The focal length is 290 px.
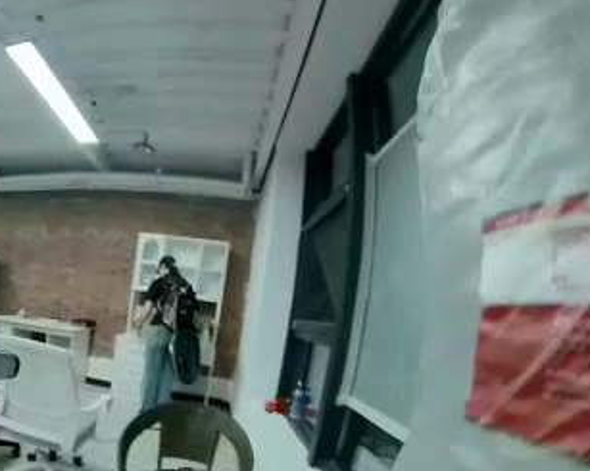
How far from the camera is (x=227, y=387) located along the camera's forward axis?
2.884 m

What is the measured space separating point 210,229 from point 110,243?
1.206m

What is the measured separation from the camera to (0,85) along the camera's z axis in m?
1.629

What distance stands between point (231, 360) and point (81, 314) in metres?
1.888

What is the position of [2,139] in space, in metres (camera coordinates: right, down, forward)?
(-3.052, -1.381, 2.270)

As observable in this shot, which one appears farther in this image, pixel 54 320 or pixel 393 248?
pixel 54 320

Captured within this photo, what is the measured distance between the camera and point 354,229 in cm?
157.3

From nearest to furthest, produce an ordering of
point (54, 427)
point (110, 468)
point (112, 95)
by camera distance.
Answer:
point (54, 427) < point (110, 468) < point (112, 95)

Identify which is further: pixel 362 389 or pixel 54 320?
pixel 54 320

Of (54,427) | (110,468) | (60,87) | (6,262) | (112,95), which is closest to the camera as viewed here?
(54,427)

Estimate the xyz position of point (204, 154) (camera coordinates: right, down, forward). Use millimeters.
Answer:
(-953, -937, 3240)

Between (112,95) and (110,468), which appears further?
(112,95)

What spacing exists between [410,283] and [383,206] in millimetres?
452

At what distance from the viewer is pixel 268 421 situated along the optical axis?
180.2 cm

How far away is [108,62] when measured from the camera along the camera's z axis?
72.01 inches

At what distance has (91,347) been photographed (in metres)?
2.574

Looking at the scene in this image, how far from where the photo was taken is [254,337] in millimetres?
2189

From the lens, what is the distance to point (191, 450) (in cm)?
96.0

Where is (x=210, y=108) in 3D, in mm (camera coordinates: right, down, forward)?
(-666, -1136, 2518)

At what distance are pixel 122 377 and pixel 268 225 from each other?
1.961 metres

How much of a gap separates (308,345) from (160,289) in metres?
1.329

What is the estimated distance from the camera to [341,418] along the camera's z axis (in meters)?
1.298

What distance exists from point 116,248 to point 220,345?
66.12 inches
